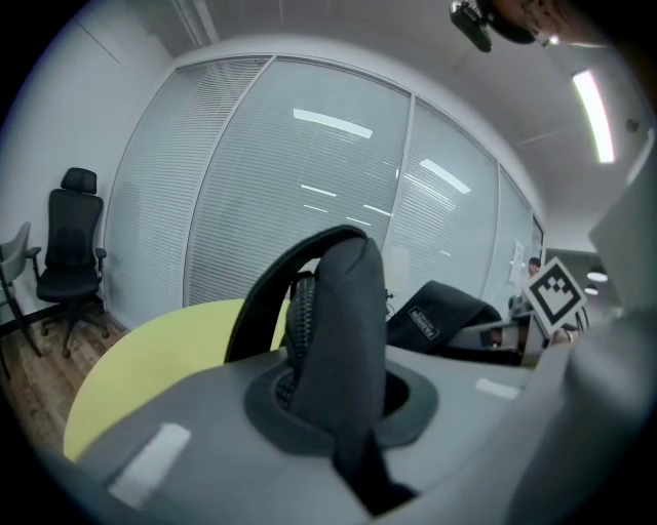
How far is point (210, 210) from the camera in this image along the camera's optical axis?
69.5 centimetres

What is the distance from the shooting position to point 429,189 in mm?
856

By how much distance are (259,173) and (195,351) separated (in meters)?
0.817

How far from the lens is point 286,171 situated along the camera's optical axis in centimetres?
73.4

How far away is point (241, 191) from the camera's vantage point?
27.97 inches

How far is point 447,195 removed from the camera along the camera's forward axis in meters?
0.881

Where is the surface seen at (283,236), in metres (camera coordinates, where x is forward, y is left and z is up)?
(0.766, 0.235, 0.132)

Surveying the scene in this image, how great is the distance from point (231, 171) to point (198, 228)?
35.8cm

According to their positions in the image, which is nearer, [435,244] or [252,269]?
[252,269]

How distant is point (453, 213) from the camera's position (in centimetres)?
90.1

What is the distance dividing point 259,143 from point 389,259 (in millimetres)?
914

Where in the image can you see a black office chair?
(71, 260)

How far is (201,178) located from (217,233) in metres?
0.341

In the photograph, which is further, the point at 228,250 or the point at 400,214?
the point at 400,214

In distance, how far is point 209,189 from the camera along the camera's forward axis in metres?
0.680

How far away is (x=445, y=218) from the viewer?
0.893m

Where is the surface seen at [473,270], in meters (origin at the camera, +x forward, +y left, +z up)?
(0.984, -1.158, -0.065)
